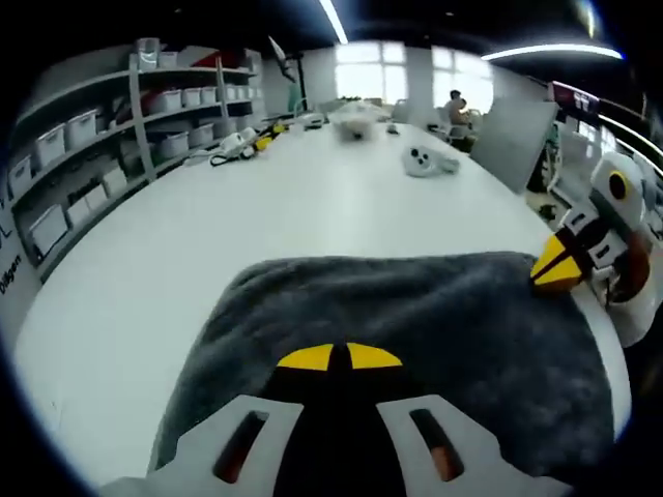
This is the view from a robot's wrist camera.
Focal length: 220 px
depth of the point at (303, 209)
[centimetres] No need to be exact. Roughly 28 centimetres.
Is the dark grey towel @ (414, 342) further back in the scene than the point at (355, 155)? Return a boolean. false
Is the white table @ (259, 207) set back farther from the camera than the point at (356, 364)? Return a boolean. true
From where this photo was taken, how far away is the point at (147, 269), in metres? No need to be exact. The depth is 0.20 metres.
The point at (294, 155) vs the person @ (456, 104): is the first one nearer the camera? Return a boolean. true
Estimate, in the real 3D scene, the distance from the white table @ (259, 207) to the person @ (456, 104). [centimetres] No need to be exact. Somewhere around 433 centimetres.
